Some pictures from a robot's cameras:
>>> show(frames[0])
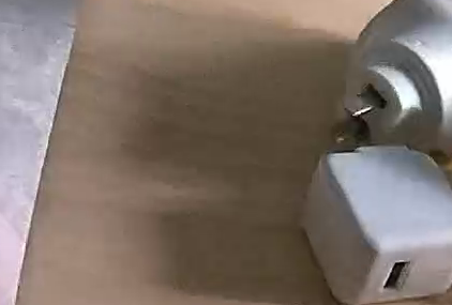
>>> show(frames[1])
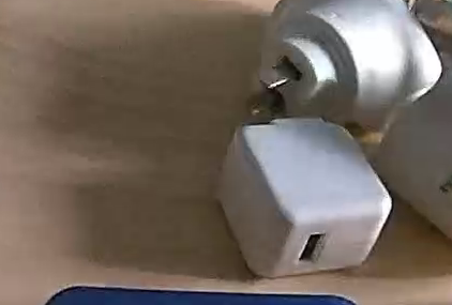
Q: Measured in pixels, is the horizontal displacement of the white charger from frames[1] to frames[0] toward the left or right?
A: right
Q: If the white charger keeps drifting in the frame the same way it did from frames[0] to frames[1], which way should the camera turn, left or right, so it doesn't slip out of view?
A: left
